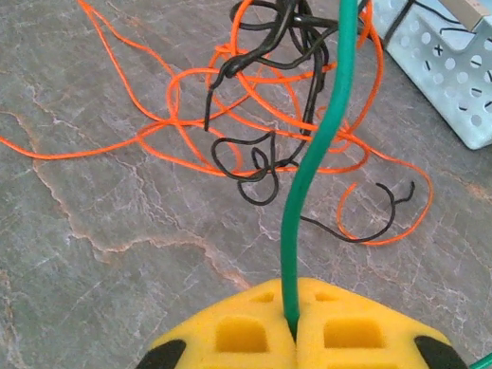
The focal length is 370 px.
If something struck the blue basket at (484, 79) on its right as seen in the photo, would the blue basket at (484, 79) move toward the edge or the middle of the frame?
The middle.
Moving the blue basket at (484, 79) which way, left or right, would make it less off-centre in the picture?
Left.
